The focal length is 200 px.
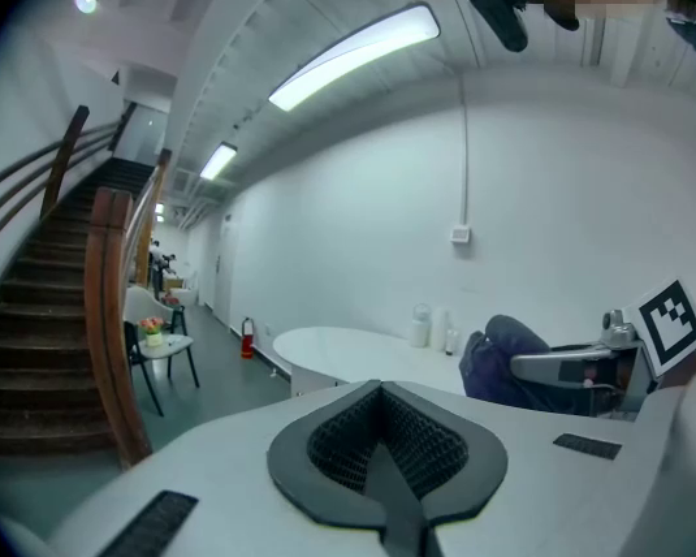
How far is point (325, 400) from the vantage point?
8.8cm

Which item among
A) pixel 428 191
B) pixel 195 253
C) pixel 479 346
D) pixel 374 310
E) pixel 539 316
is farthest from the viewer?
pixel 195 253

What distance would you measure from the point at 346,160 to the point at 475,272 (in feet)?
4.059

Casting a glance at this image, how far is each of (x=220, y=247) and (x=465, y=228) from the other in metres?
3.830

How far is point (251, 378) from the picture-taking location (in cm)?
170.4

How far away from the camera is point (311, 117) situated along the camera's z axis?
1.667 m

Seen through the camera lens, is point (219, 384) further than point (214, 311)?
No

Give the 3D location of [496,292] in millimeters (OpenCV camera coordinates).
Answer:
(658, 59, 731)

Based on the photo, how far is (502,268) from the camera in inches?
28.29

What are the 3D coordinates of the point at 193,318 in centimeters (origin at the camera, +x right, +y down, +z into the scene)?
(-273.1, 66.7, 303.8)

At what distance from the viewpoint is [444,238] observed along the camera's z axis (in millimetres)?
909

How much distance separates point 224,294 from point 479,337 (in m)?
3.558

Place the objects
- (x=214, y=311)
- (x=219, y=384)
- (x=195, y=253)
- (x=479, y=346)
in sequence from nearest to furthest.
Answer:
(x=479, y=346)
(x=219, y=384)
(x=214, y=311)
(x=195, y=253)

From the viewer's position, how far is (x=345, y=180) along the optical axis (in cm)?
139.9

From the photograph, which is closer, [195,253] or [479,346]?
[479,346]

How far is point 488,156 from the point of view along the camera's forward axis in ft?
2.504

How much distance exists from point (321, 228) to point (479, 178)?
111.9cm

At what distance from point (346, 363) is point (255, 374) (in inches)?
62.70

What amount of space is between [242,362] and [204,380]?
0.515 meters

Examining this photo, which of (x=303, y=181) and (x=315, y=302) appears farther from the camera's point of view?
(x=303, y=181)

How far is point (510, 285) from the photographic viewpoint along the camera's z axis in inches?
27.24

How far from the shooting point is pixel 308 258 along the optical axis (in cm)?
159.6

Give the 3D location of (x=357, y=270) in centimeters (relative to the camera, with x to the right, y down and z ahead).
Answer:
(5.8, -5.5, 126.3)
